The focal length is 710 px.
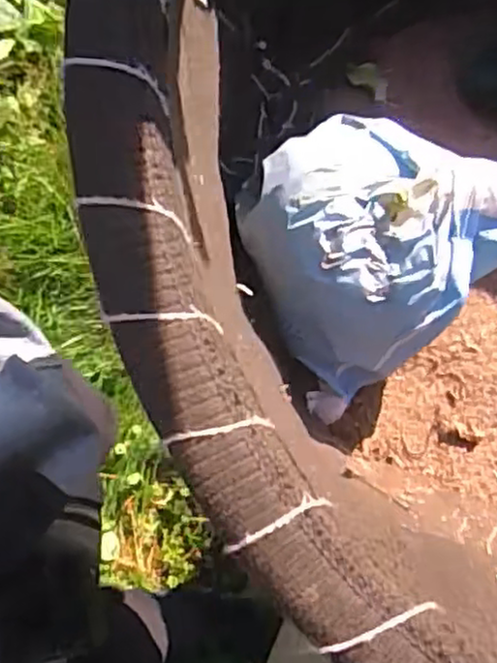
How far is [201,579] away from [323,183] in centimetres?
104.0

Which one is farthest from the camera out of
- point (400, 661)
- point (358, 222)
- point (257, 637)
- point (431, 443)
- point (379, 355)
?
point (257, 637)

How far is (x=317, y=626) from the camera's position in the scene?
138mm

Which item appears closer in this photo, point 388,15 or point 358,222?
point 358,222

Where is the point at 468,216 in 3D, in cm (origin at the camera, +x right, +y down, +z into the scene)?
(8.3, -4.4, 26.8)

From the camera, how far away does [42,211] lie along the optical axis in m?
1.200

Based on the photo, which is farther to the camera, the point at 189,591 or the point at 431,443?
the point at 189,591

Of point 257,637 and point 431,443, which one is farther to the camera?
point 257,637

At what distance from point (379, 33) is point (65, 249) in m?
0.890

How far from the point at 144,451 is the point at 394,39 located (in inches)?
37.36

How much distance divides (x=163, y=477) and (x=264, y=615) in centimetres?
28.5

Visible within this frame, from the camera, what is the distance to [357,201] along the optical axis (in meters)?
0.261

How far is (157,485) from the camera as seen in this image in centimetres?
123.6

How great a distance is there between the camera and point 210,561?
3.983 ft

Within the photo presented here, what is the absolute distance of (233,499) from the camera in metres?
0.141

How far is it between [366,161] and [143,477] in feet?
3.330

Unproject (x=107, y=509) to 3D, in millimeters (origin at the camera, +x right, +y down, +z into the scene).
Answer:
(-242, 305, 1221)

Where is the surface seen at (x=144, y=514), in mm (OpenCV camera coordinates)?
(-179, 316, 1228)

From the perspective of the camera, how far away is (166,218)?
15.1 centimetres

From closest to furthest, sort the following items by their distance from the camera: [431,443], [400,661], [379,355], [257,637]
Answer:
1. [400,661]
2. [379,355]
3. [431,443]
4. [257,637]

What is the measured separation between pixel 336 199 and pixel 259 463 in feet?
0.468

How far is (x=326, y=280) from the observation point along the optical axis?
265 millimetres

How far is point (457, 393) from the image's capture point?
0.336m
